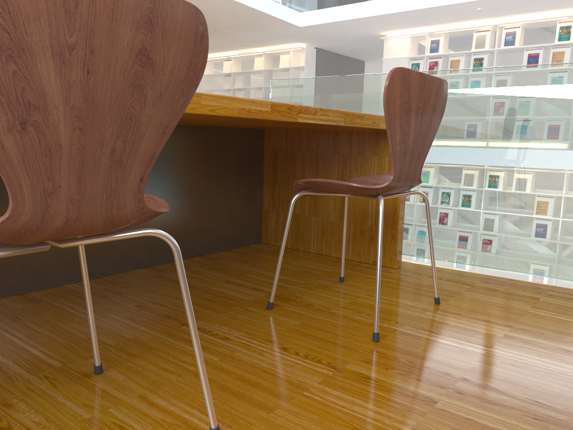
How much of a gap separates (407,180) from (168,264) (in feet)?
3.45

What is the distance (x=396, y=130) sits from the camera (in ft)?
4.19

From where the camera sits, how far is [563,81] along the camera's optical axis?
5.71 ft

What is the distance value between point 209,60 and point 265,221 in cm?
941

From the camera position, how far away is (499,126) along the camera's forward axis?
1869 mm

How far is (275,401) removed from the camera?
0.97m

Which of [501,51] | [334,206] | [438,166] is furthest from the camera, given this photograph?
[501,51]

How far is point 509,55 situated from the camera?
9.22m

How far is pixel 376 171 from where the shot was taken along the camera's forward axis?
80.1 inches

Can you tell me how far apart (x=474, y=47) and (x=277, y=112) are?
7.15 metres

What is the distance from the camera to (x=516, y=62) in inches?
361

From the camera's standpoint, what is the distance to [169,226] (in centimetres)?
200

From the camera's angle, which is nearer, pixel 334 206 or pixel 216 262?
pixel 216 262

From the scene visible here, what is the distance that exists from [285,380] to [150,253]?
41.5 inches

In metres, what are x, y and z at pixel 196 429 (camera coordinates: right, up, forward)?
(-0.16, -0.37, 0.87)

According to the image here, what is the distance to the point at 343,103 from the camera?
2222mm

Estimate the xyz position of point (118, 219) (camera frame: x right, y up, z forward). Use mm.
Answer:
(-235, -7, 697)

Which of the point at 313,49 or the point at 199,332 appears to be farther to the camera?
the point at 313,49

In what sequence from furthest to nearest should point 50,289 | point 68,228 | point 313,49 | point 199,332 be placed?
point 313,49
point 50,289
point 199,332
point 68,228

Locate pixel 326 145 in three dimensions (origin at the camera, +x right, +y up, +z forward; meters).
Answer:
(0.18, 0.30, 2.18)

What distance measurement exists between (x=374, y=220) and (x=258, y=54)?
343 inches

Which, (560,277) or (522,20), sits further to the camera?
(522,20)

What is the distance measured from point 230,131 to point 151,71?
5.10 ft
